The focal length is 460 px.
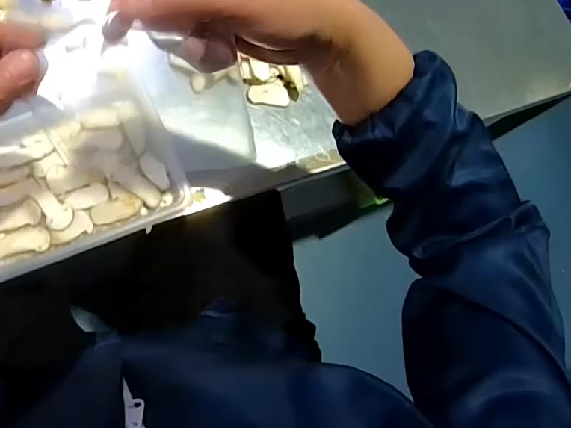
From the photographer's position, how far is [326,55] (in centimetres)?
26.3

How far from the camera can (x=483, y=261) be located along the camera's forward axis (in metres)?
0.29

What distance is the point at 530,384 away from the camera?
8.81 inches

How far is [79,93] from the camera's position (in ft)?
1.37

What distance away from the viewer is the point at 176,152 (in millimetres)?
424

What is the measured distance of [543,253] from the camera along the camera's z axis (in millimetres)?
304

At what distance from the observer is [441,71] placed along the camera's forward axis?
0.28 m
